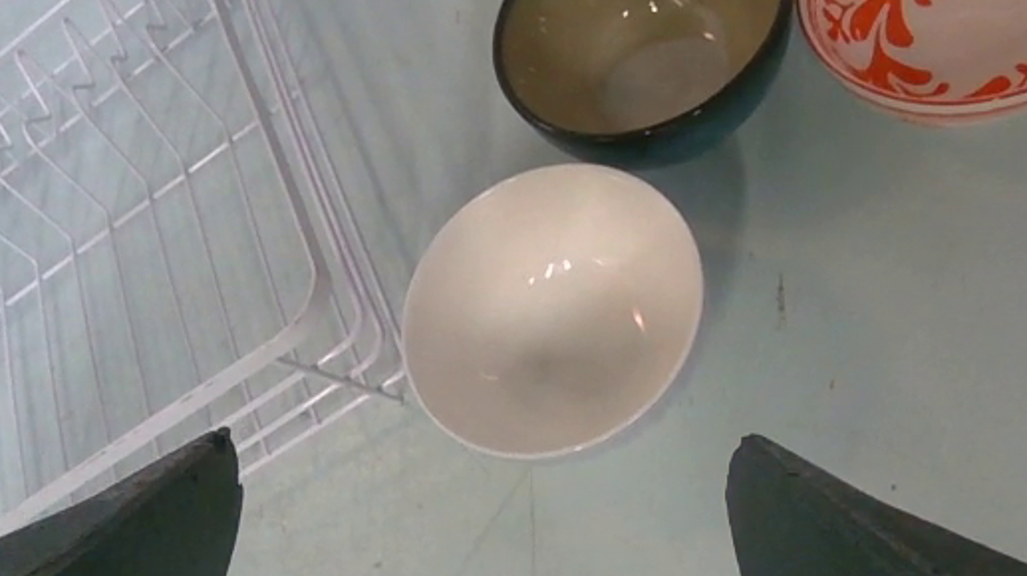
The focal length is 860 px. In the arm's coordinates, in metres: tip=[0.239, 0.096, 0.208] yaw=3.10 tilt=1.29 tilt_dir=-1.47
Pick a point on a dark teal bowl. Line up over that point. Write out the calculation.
Dark teal bowl: pixel (642, 16)
Going straight down, the gripper lands at: (720, 574)
Error right in the image ≈ -0.004 m
Error up in the image ≈ 0.239 m
Image right, in the arm's axes = (cos(yaw), sin(yaw)) = (cos(3.10), sin(3.10)) = (-0.999, 0.042)
Image up, in the arm's axes = (-sin(yaw), cos(yaw)) = (-0.042, -0.999)
Move = error right × image right + error up × image up = -0.004 × (-0.999, 0.042) + 0.239 × (-0.042, -0.999) = (-0.006, -0.239) m
Goal = tip + move = (0.239, 0.096) + (-0.006, -0.239) = (0.233, -0.143) m
Length of the move = √((-0.006)² + (-0.239)²) = 0.239 m
Already lined up (within 0.02 m)? 0.239 ≥ 0.02, so no
